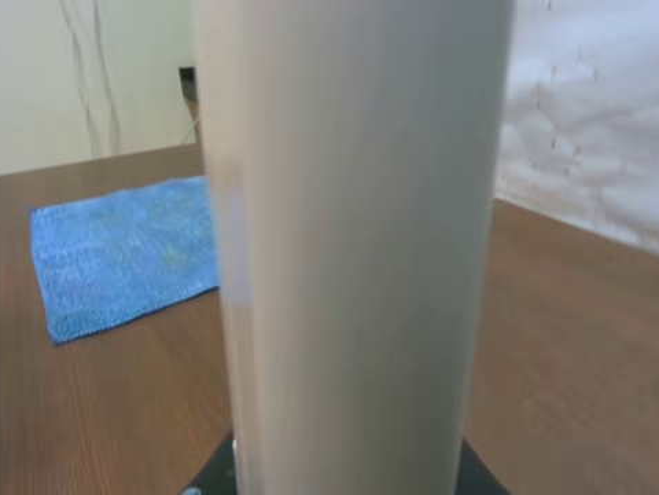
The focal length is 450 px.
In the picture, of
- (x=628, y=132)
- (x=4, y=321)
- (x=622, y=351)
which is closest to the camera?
(x=622, y=351)

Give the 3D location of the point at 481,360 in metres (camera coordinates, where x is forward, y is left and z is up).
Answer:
(0.299, -0.102, -0.076)

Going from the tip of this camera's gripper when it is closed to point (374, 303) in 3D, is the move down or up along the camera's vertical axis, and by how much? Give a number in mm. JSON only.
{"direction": "up", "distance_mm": 25}

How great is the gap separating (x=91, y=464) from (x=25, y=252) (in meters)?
0.316

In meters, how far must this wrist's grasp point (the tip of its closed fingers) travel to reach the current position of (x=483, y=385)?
0.211

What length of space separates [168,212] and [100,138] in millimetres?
1214

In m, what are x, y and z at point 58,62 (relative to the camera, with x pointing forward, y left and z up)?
(1.418, 0.847, 0.578)

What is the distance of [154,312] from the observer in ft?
1.193

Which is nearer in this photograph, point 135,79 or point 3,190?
point 3,190

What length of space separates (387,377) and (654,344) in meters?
0.341

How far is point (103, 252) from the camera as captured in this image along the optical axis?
0.456 m

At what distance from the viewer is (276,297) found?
0.161 feet

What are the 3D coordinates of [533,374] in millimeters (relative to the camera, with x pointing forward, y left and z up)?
(286, -132, -82)

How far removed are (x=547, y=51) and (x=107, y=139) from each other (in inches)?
58.73

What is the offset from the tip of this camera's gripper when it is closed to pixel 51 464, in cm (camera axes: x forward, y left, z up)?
(14.3, 15.2, -8.5)

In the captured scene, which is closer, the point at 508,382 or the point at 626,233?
the point at 508,382

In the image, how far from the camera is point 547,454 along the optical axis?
0.765 ft

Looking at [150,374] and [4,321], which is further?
[4,321]

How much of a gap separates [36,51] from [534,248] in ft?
5.136

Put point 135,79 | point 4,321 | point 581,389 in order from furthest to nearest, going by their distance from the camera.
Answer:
point 135,79 > point 4,321 > point 581,389

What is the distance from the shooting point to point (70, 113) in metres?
1.486

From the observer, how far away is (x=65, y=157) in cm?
152.9

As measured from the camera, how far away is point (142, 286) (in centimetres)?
39.6

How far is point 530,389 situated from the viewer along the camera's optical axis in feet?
0.898

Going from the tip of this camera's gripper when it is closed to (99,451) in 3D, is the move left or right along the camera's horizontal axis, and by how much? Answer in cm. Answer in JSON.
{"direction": "left", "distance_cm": 12.9}

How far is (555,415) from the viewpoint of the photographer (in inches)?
10.03

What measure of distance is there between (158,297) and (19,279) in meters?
0.151
